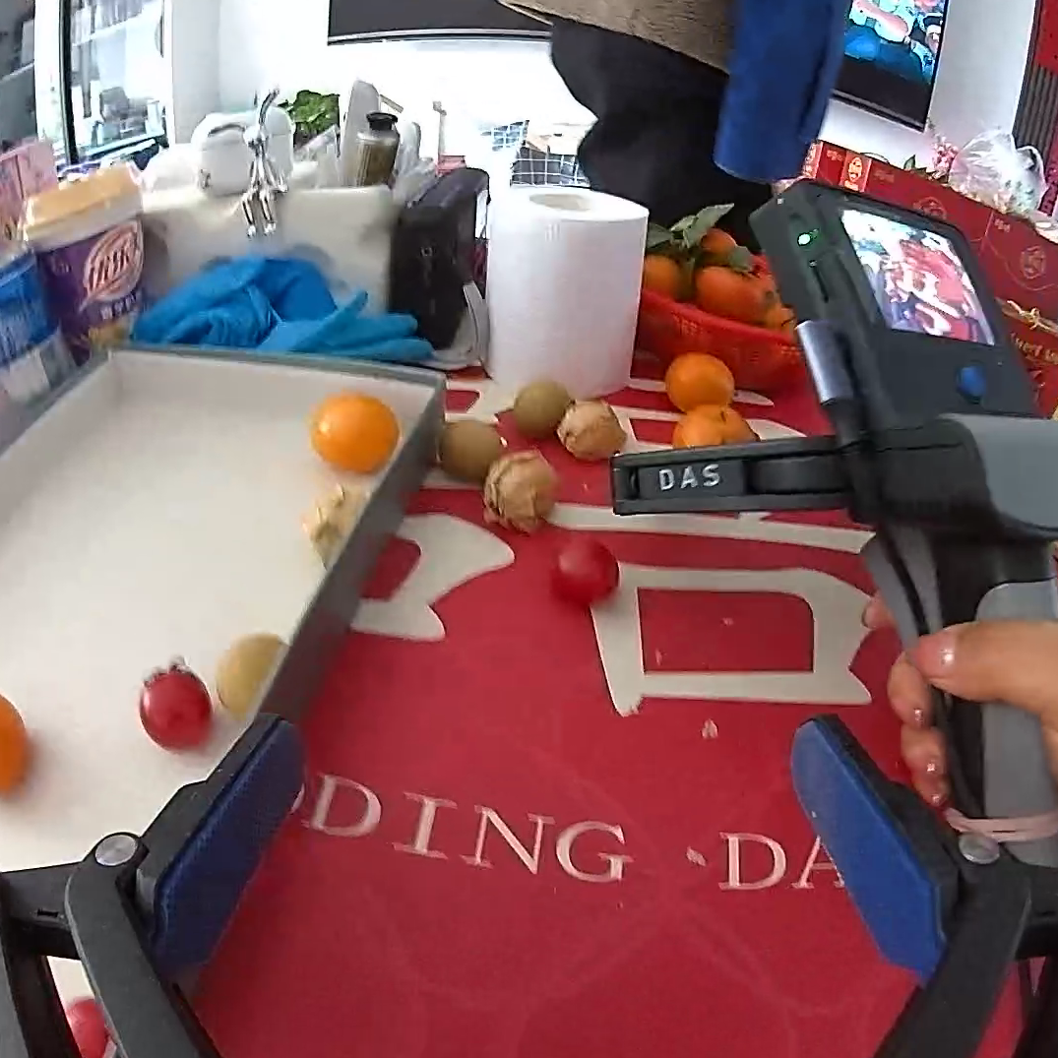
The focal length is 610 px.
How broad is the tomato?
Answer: Roughly 23 mm.
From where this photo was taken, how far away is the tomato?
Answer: Roughly 201 mm.
